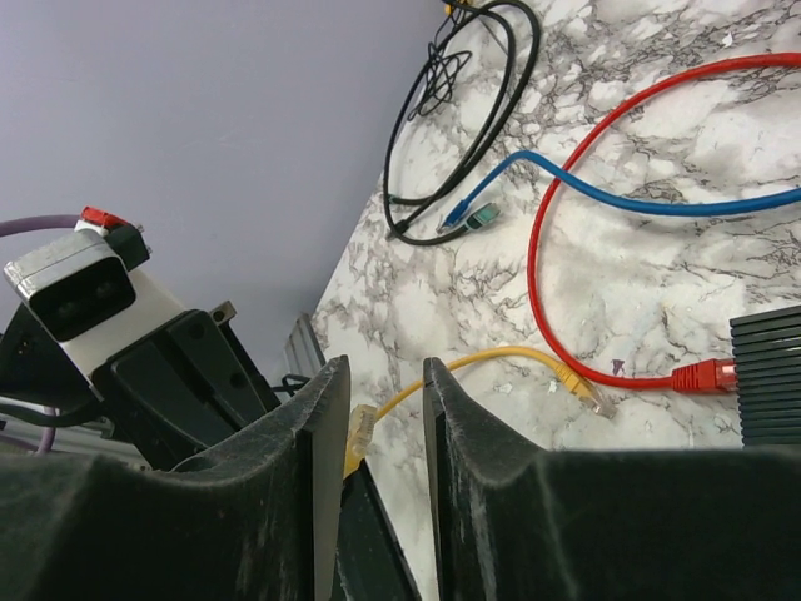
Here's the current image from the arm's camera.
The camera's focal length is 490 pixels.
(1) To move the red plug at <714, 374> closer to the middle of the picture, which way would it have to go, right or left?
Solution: left
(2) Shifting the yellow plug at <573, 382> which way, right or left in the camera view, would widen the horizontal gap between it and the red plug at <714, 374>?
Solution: left
